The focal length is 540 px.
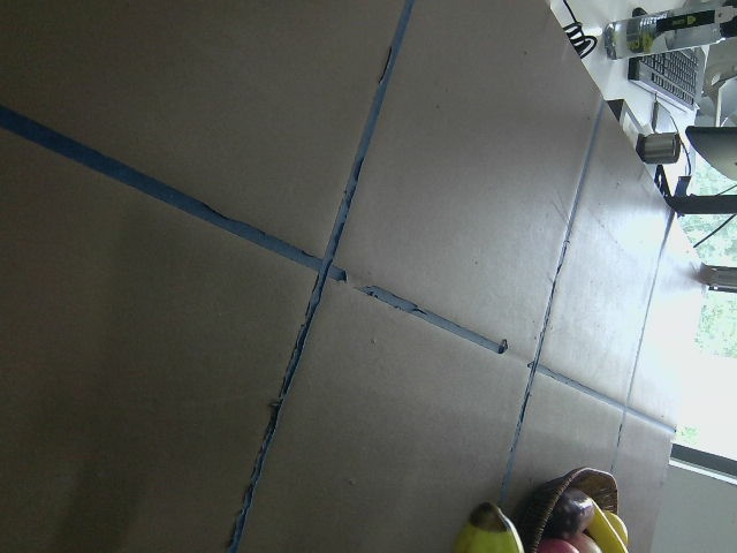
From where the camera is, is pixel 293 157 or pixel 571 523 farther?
pixel 571 523

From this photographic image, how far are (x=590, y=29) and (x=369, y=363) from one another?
0.78m

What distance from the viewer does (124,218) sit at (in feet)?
1.01

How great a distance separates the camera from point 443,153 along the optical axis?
20.26 inches

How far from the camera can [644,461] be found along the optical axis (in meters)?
1.10

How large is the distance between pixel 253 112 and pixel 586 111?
0.54 meters

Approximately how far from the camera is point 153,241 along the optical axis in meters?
0.32

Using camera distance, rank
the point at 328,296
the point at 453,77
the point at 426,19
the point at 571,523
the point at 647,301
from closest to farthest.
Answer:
1. the point at 328,296
2. the point at 426,19
3. the point at 453,77
4. the point at 571,523
5. the point at 647,301

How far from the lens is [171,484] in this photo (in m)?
0.35

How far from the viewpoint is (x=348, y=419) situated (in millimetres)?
458

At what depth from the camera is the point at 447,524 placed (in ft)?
1.93

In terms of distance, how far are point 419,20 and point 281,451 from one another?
38.1cm

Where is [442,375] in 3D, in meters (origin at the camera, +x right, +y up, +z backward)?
(0.076, -0.098, -0.551)

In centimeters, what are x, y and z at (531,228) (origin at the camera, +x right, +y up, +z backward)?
(19.8, 6.2, -65.3)

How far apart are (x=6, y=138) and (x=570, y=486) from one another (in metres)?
0.80

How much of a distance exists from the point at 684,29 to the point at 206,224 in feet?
3.03

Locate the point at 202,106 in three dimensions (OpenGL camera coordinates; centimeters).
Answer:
(-10.4, 10.8, -33.5)

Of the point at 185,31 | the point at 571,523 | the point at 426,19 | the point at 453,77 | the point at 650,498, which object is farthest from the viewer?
the point at 650,498

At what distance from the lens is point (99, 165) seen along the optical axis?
0.29 m

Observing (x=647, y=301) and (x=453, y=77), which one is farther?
(x=647, y=301)

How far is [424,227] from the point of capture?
505 mm

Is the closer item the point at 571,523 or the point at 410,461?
the point at 410,461

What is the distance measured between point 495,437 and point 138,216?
0.49 metres
